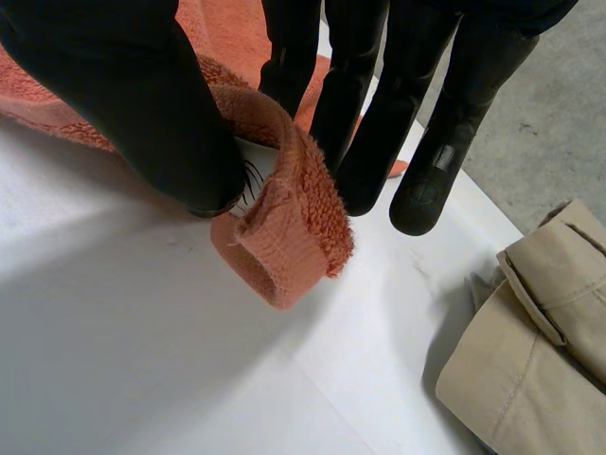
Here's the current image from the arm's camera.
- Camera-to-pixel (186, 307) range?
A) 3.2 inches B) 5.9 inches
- B)
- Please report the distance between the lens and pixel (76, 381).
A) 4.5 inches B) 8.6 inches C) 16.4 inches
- A)
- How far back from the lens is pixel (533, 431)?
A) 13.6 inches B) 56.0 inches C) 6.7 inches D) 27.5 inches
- C)
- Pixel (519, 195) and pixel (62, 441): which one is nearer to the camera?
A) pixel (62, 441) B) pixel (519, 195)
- A)
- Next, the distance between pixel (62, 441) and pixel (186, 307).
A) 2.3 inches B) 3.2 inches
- A)
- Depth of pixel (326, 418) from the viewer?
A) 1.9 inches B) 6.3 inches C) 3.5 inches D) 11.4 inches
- B)
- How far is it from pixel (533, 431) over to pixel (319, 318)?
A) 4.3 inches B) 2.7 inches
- A)
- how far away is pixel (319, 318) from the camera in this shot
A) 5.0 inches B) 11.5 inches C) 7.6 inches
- C)
